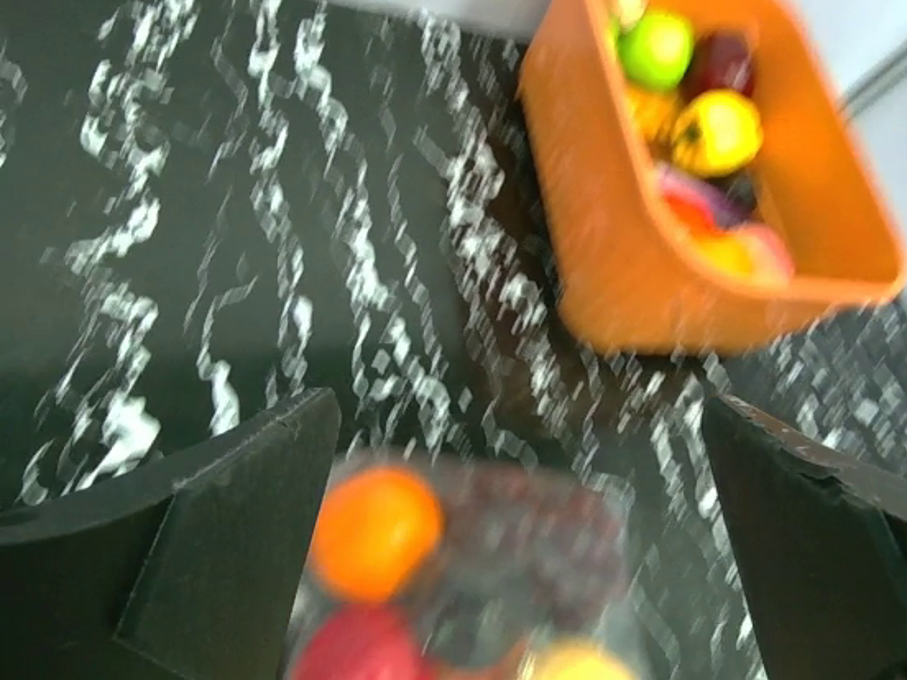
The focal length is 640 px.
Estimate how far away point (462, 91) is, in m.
0.630
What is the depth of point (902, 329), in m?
0.790
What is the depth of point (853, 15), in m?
0.799
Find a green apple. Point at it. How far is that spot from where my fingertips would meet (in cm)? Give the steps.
Where the fingertips would meet: pixel (519, 404), depth ≈ 14.9 cm
Green apple: pixel (654, 51), depth ≈ 63.4 cm
Ahead = object depth - fingertip depth = 63.4 - 14.9 = 48.5 cm
Right of the fingertips ≈ 12.8 cm
Down from the fingertips ≈ -28.7 cm
Total distance = sqrt(ahead^2 + right^2 + down^2) = sqrt(48.5^2 + 12.8^2 + (-28.7)^2) = 57.8 cm
